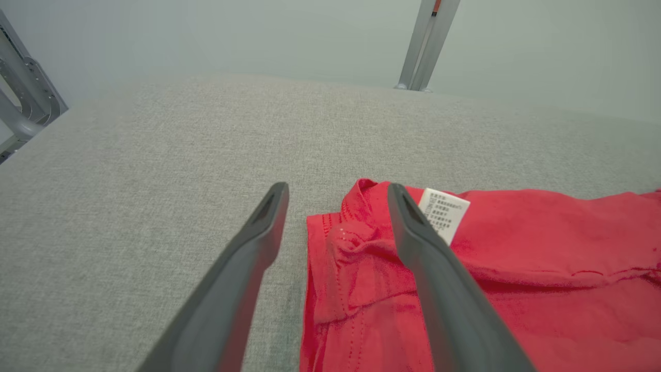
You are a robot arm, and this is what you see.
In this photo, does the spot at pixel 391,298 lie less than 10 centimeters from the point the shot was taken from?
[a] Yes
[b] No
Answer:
b
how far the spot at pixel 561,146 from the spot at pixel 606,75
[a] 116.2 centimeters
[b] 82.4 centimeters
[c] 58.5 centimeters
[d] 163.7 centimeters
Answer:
c
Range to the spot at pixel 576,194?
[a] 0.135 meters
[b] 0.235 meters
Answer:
b
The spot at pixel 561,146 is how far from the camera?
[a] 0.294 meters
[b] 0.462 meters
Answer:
a
